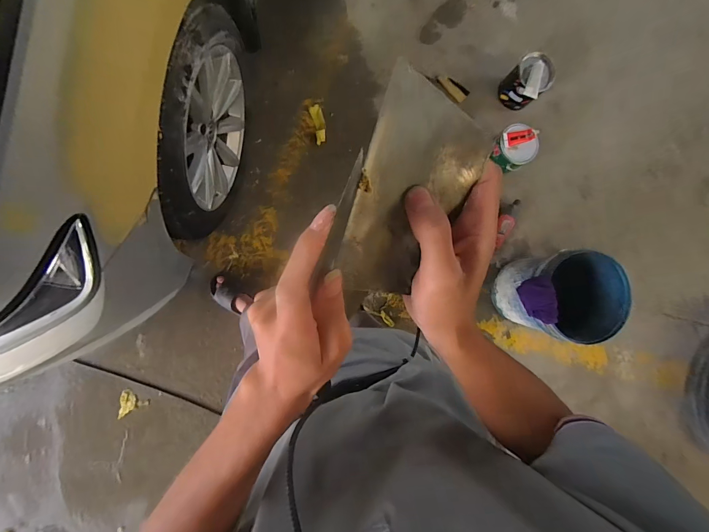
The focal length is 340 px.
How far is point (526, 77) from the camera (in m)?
1.27
